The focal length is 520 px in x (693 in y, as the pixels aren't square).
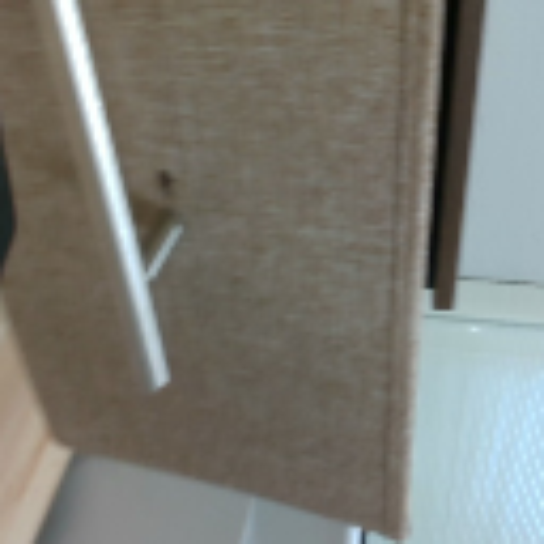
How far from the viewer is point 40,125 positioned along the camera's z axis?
0.198m

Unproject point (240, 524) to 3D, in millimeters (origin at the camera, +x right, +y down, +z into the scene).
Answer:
(-44, 254, 704)

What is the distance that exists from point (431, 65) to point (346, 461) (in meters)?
0.133

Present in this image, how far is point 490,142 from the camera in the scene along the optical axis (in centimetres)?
96.0

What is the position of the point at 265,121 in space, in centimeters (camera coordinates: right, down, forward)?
(-0.2, -3.5, 16.6)

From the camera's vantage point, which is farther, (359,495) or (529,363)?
(529,363)

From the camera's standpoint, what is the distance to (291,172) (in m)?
0.172

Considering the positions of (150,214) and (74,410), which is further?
(74,410)

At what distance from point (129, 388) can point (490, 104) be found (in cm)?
85.7

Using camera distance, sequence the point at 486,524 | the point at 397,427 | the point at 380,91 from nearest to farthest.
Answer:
the point at 380,91
the point at 397,427
the point at 486,524

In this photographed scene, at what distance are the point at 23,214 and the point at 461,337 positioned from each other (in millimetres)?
952

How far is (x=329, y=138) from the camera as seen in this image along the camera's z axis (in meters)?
0.163

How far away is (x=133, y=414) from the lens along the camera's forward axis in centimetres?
26.3

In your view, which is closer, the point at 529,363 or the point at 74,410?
the point at 74,410

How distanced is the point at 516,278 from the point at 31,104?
1.051 meters

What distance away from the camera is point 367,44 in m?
0.148

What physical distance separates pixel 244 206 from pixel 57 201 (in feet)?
0.270

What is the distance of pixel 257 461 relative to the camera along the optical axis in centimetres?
25.0

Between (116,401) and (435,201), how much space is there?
207mm

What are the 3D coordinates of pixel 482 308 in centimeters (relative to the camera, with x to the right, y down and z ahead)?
(41.8, 5.7, 105.6)

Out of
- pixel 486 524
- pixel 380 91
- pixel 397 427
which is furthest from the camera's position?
pixel 486 524

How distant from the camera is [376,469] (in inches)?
8.99

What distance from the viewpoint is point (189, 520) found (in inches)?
27.77
